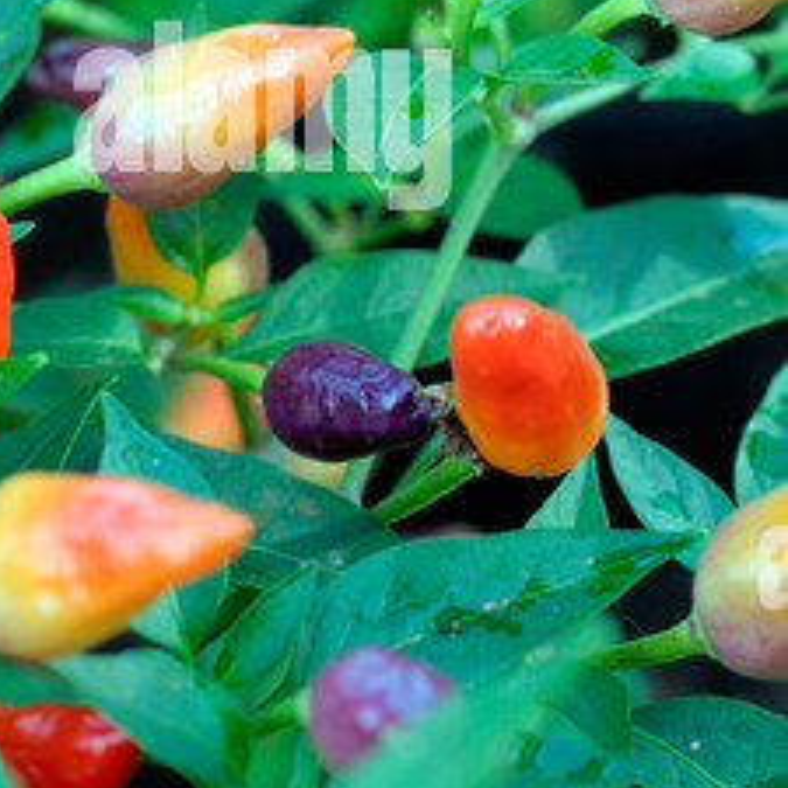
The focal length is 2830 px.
the green stem at <457, 246> est. width	3 millimeters.
the ripening chilli pepper at <82, 558> range from camera	240 millimeters.
further back: the green leaf at <485, 593> or the green stem at <457, 246>	The green stem.
